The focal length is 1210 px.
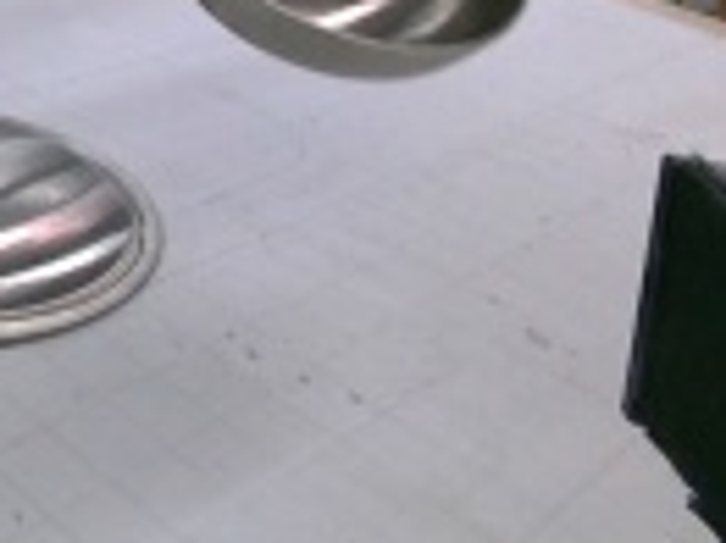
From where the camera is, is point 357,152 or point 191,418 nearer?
point 191,418

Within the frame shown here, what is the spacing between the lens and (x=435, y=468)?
1.048 feet

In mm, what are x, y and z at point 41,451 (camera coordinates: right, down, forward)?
(-77, 44, 284)

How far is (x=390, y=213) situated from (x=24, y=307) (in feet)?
0.501

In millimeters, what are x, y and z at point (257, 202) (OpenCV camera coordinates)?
(-37, -24, 421)

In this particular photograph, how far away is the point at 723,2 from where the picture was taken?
3.047m

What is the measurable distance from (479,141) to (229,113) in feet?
0.334

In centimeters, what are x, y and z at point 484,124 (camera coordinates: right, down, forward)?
(4.8, -6.2, 52.7)

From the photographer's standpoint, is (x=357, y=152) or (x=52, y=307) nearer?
(x=52, y=307)

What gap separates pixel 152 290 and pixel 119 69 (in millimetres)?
170

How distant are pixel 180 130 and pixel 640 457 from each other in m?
0.205

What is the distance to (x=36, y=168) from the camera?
0.382 meters

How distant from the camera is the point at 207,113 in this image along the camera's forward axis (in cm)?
47.6

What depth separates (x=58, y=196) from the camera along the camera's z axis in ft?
1.221

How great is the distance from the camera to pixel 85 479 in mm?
280

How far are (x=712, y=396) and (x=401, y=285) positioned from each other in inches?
11.52

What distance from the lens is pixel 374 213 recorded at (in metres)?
0.432

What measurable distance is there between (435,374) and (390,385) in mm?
17

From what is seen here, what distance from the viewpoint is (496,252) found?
429mm

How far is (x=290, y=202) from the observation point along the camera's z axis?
42.6 cm
